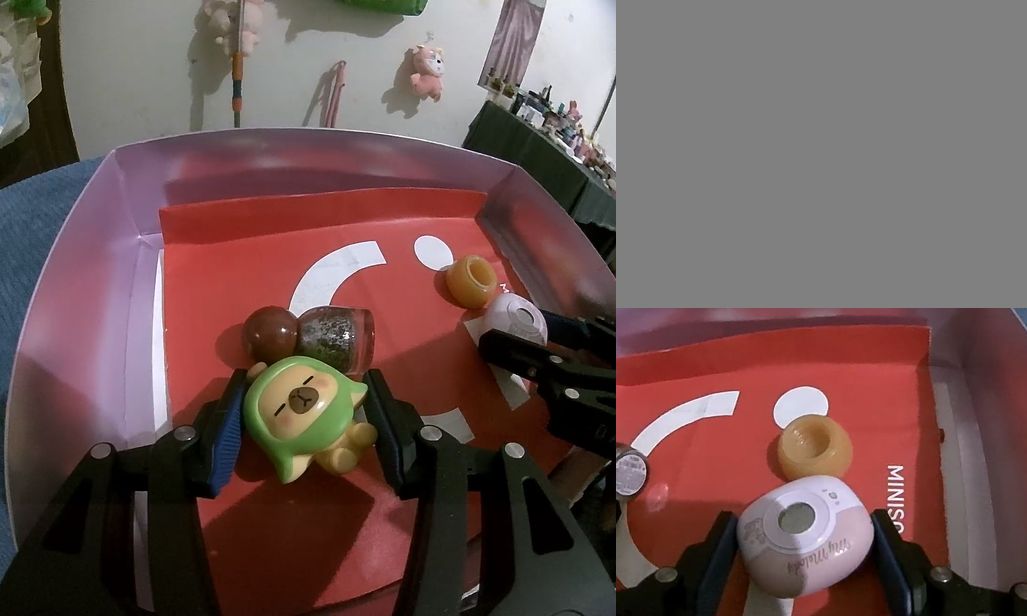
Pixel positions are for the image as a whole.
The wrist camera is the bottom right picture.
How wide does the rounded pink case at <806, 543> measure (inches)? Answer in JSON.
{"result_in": 2}

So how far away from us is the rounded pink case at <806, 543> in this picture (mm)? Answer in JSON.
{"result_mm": 98}

